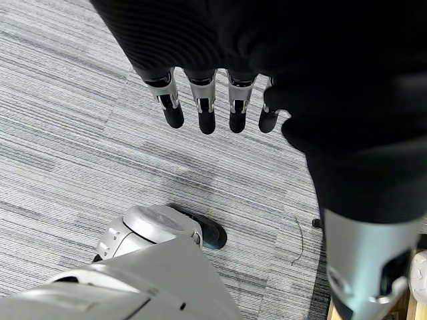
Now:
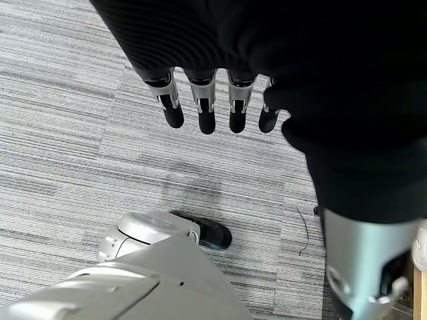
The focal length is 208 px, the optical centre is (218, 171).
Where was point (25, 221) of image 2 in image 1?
[18, 194]
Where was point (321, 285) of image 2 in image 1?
[309, 297]
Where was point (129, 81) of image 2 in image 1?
hidden
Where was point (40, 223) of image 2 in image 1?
[33, 198]
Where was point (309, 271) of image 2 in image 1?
[299, 282]
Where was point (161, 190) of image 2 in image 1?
[162, 181]
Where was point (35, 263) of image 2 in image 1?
[24, 238]
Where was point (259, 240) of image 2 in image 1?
[253, 245]
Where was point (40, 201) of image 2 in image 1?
[36, 175]
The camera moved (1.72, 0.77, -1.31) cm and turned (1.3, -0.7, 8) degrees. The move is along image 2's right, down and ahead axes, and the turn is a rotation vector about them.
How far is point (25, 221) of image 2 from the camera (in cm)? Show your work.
Match in image 1: (18, 194)
Lens distortion: small
With the camera's turn undone = (18, 194) rotated by (-1.3, 0.7, -8) degrees = (27, 226)
Shift in y = 226 - 221 = 5 px, too small to triangulate
Depth ~ 51.1 cm
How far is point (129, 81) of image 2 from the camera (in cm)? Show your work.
Match in image 1: hidden, so can't triangulate
Depth ~ 59.1 cm
